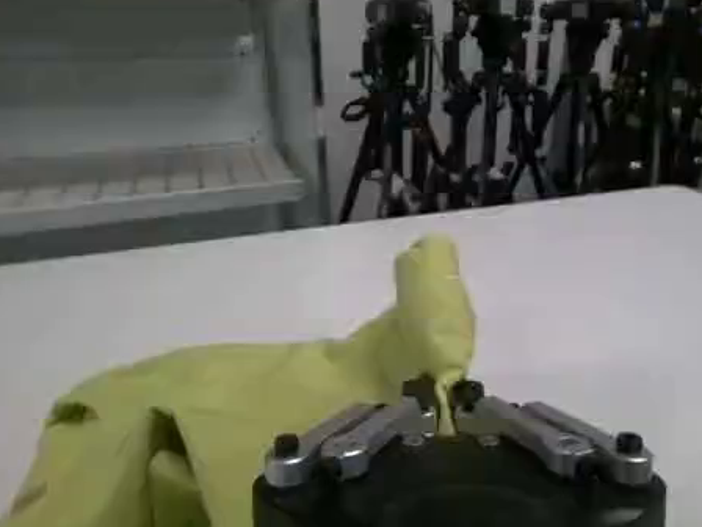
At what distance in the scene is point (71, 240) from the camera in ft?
4.08

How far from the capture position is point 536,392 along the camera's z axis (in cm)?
32.6

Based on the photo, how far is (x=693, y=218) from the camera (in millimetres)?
600

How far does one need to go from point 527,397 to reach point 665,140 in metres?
1.36

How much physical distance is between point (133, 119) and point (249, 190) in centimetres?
44.6

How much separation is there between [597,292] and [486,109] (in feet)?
2.99

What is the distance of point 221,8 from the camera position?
1.21 m

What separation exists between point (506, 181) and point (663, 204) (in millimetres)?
710

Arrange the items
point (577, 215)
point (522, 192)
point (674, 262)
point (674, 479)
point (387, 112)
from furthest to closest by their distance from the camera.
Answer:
point (522, 192)
point (387, 112)
point (577, 215)
point (674, 262)
point (674, 479)

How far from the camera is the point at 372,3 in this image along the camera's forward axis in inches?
46.95

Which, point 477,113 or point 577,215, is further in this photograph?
point 477,113

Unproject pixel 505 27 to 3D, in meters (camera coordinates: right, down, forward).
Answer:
(0.366, -0.558, 1.182)

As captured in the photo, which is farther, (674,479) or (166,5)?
(166,5)

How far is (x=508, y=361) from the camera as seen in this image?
360 mm

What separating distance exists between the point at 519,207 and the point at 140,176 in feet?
2.50

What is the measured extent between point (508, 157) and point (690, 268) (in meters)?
1.04

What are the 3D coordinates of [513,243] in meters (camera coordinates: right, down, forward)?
(0.178, -0.021, 0.548)

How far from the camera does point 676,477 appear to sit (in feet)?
0.84

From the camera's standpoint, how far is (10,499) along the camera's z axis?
11.11 inches

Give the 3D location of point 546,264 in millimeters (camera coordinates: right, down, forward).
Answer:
(197, 1, 501)

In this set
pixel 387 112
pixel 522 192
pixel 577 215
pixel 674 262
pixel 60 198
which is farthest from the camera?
pixel 522 192

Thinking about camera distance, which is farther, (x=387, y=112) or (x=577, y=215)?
(x=387, y=112)

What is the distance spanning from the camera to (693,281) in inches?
17.82
